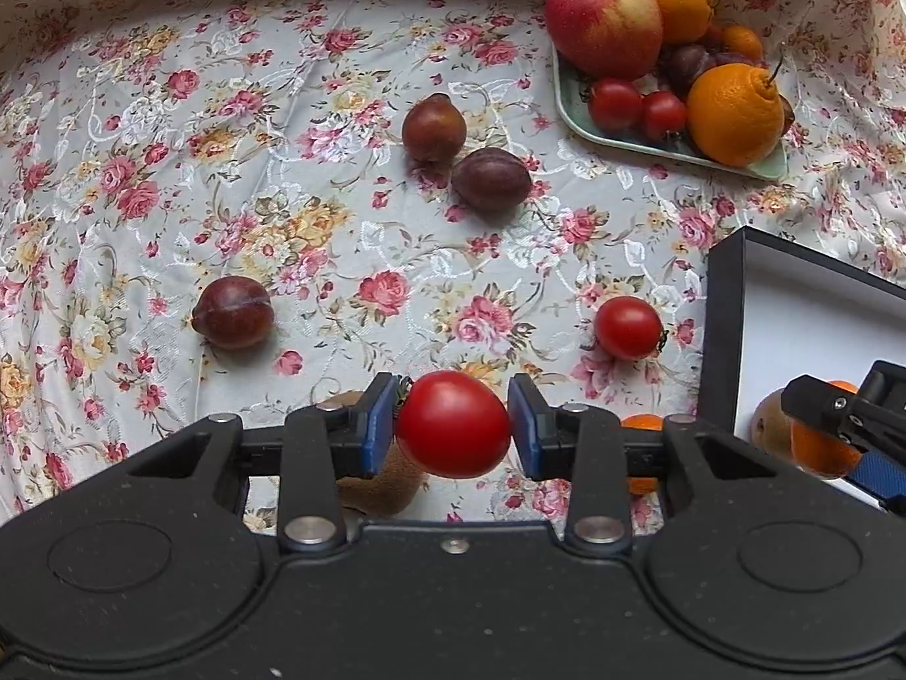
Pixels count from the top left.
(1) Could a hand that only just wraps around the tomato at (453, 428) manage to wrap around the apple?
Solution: no
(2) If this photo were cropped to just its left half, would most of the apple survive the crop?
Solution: no
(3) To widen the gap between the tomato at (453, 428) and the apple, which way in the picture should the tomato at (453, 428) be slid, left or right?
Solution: left
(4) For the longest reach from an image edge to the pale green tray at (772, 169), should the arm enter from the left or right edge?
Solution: left
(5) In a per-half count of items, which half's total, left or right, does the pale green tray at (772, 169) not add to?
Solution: left
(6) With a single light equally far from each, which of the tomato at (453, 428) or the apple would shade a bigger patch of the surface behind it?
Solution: the apple
